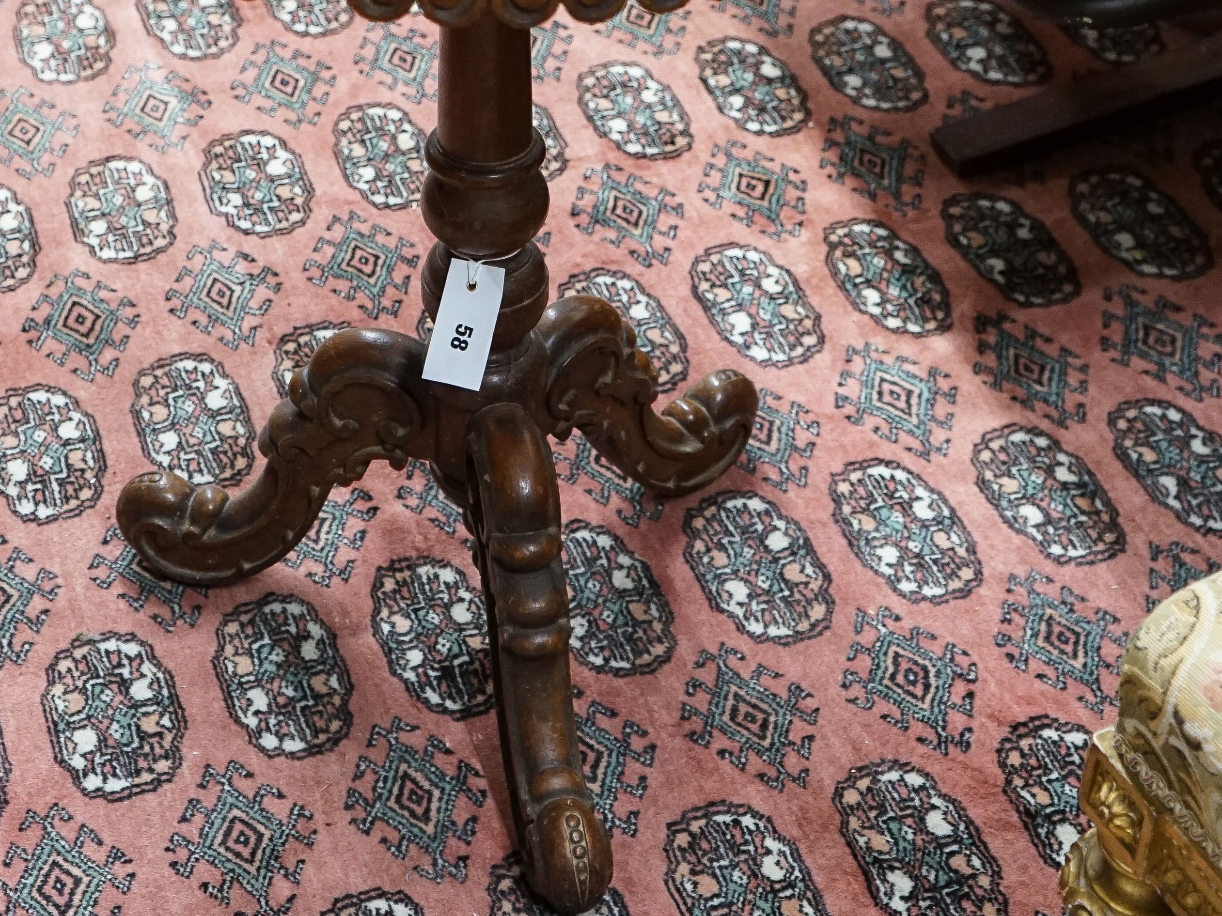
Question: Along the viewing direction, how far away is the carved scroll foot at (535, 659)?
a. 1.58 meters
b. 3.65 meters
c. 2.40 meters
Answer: a

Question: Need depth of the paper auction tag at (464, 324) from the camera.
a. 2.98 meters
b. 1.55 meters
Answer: b

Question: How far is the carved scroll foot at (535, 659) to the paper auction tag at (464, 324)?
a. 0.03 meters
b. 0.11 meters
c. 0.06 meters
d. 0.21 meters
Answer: d

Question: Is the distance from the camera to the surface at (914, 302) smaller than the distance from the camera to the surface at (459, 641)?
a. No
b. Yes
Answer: a

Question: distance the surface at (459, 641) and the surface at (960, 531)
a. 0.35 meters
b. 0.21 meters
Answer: a

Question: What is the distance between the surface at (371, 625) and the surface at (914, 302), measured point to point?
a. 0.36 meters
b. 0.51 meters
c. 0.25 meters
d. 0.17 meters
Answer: b

